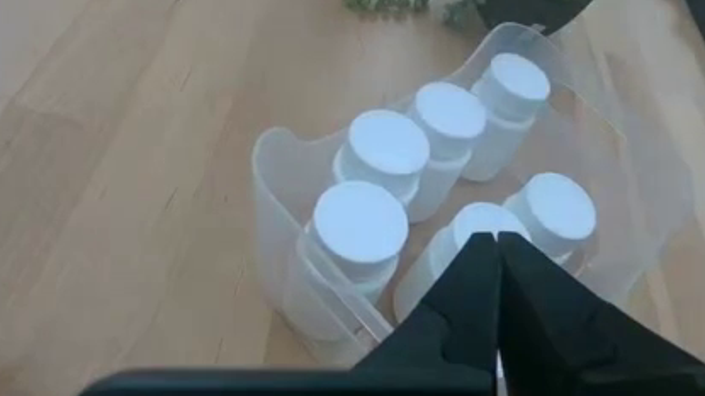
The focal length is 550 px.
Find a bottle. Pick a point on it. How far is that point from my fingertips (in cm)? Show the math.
Where the fingertips would meet: at (490, 274), depth ≈ 10.9 cm
Bottle: at (510, 87), depth ≈ 28.9 cm
Forward = object depth - fingertip depth = 28.9 - 10.9 = 18.0 cm
Right of the fingertips ≈ 2.8 cm
Down from the fingertips ≈ -6.7 cm
Distance = √(forward² + right² + down²) = √(18.0² + 2.8² + (-6.7)²) = 19.4 cm
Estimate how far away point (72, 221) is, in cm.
23.8
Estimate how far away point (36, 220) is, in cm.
23.3
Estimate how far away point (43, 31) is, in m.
0.292
